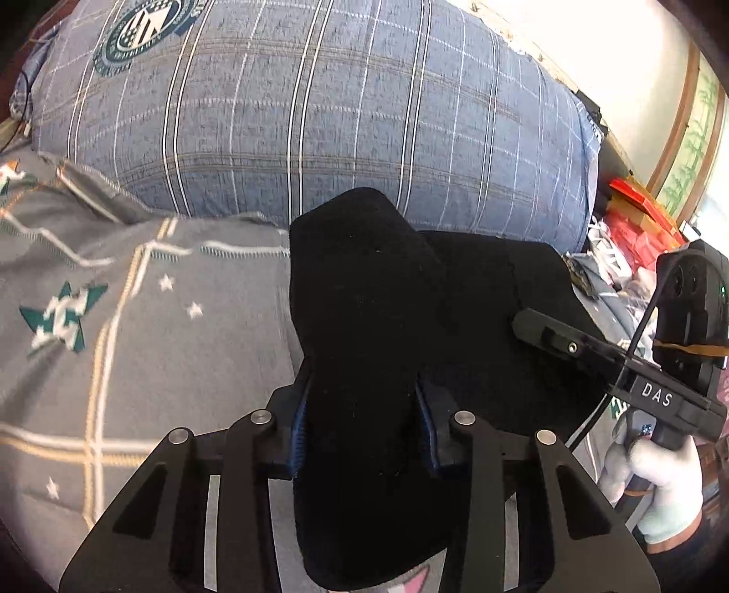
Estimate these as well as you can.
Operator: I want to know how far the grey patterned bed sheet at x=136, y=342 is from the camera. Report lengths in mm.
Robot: 167mm.
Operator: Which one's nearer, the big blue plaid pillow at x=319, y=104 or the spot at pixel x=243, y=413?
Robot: The spot at pixel x=243, y=413.
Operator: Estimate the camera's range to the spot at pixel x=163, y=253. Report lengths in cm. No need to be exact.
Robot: 24cm.
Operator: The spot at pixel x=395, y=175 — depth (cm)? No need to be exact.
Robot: 37cm.
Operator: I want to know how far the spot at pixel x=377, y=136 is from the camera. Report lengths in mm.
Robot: 330mm.
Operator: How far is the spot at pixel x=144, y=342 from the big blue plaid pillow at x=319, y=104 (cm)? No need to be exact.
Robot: 32cm.
